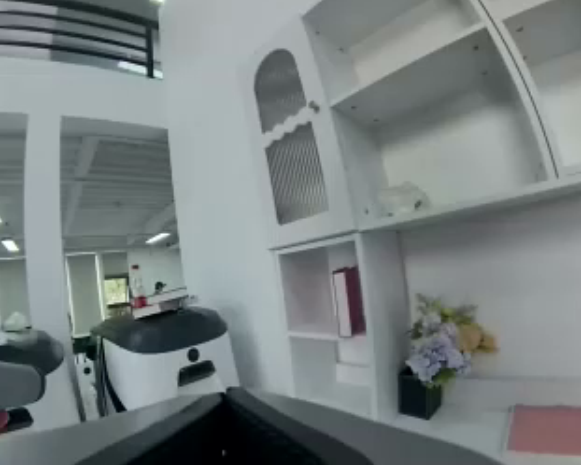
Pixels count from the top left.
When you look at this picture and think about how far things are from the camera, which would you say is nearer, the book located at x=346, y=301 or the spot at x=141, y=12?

the book located at x=346, y=301

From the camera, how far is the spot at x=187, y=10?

approximately 64.1 in

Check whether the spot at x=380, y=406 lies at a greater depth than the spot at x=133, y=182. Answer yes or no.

no

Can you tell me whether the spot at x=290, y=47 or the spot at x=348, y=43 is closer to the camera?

the spot at x=290, y=47

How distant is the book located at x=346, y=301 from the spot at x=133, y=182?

approximately 119.0 in

